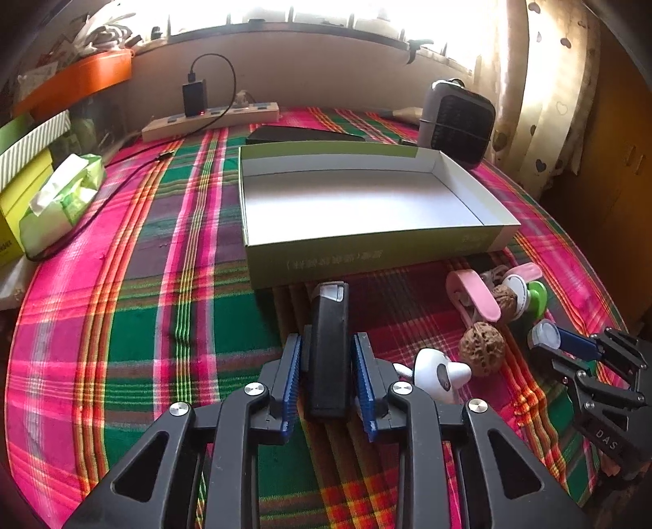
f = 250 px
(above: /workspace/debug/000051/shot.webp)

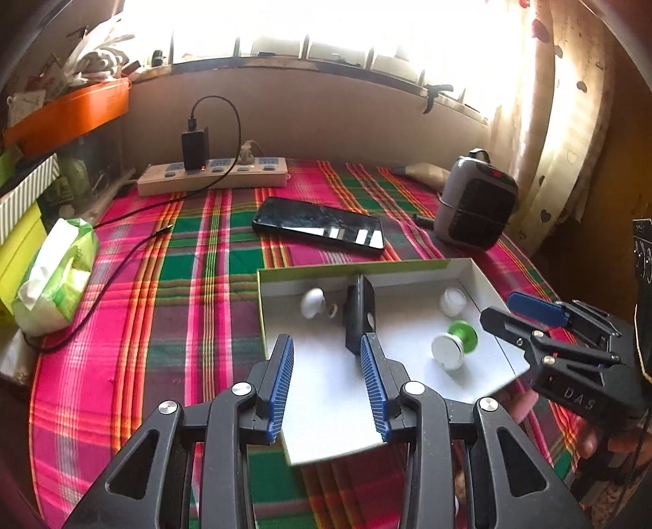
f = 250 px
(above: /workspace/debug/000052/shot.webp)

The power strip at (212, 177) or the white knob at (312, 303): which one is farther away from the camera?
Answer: Comparing how far the power strip at (212, 177) and the white knob at (312, 303) are from the camera, the farther is the power strip.
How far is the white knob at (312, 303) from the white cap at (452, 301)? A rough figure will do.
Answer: The distance of the white knob at (312, 303) from the white cap at (452, 301) is about 14 centimetres.
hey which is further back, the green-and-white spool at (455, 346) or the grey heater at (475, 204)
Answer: Out of the green-and-white spool at (455, 346) and the grey heater at (475, 204), the one further from the camera is the grey heater.
